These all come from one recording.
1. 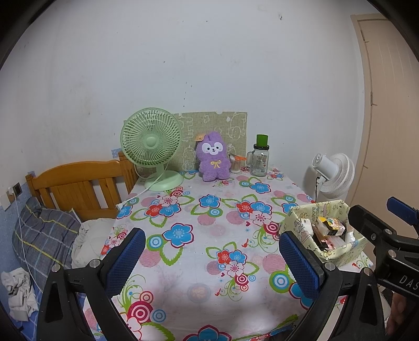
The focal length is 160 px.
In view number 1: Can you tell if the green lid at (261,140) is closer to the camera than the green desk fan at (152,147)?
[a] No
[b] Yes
a
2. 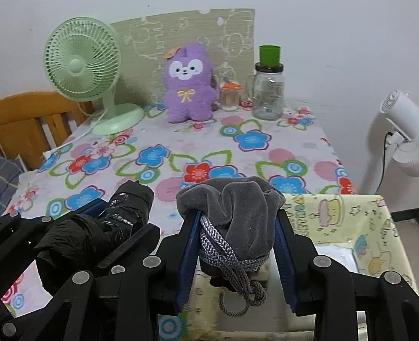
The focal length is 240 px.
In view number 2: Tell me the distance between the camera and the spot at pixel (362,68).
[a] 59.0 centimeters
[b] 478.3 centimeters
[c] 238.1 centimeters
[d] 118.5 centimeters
a
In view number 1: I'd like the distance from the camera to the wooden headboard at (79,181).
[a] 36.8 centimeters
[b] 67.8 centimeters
b
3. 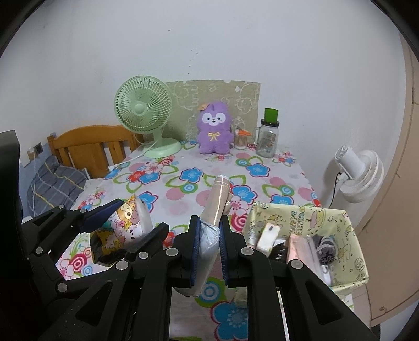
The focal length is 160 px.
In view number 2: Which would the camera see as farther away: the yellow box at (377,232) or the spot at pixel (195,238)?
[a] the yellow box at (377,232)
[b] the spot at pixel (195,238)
a
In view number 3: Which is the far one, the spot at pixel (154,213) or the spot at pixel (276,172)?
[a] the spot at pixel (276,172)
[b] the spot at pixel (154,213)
a
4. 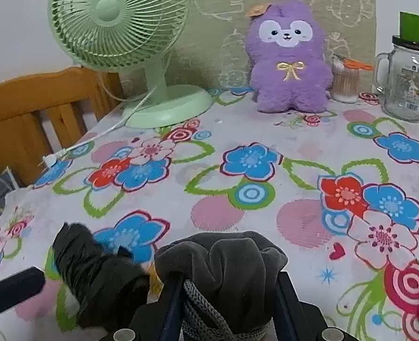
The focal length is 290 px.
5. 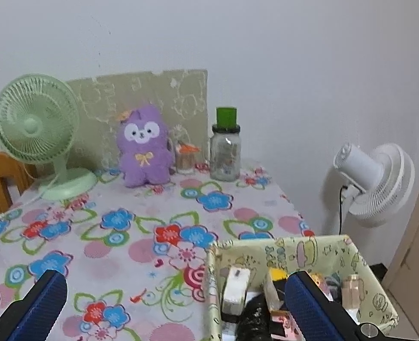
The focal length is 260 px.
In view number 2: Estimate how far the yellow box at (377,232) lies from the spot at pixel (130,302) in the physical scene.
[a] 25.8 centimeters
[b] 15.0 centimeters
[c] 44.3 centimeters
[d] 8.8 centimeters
a
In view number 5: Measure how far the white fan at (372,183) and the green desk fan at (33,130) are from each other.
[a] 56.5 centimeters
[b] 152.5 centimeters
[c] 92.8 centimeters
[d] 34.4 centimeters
c
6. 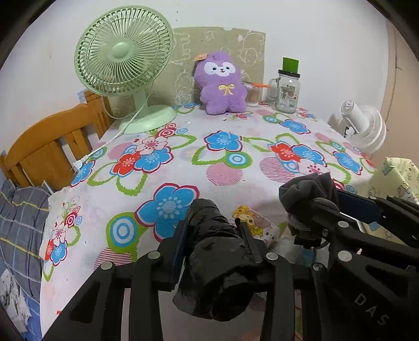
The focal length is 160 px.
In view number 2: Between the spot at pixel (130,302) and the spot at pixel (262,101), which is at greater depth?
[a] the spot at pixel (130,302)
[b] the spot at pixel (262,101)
b
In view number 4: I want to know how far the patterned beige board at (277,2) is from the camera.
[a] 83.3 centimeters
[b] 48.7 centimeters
b
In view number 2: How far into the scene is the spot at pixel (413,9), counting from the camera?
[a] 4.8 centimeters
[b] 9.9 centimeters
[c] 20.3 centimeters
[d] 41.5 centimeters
d
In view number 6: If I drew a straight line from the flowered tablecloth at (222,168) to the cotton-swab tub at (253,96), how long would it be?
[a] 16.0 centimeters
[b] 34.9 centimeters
b
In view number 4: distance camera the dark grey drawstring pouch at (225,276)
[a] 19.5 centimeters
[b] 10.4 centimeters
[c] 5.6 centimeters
b
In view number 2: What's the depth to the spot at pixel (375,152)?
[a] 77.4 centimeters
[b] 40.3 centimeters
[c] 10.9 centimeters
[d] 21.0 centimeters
a
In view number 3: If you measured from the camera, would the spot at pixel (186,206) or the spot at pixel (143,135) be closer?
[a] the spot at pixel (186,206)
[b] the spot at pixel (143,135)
a
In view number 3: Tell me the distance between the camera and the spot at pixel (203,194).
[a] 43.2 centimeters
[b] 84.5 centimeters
a
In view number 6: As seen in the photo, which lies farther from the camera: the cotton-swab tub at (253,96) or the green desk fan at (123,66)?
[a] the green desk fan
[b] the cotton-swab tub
b
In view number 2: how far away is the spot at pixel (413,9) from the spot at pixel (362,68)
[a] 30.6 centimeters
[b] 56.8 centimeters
a
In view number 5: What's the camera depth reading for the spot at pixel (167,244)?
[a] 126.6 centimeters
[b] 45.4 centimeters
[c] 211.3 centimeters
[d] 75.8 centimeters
b
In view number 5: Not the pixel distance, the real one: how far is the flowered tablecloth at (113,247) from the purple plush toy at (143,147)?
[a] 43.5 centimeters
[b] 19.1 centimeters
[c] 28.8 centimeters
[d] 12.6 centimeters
c
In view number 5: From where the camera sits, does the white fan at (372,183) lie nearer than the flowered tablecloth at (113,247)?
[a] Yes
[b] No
b
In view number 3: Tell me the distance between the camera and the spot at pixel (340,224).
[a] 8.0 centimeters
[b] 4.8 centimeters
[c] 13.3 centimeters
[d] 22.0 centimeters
d
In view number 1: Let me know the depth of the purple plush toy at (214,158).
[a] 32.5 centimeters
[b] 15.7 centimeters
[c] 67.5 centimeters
c
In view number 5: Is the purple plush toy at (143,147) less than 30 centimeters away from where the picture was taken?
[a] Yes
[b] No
b
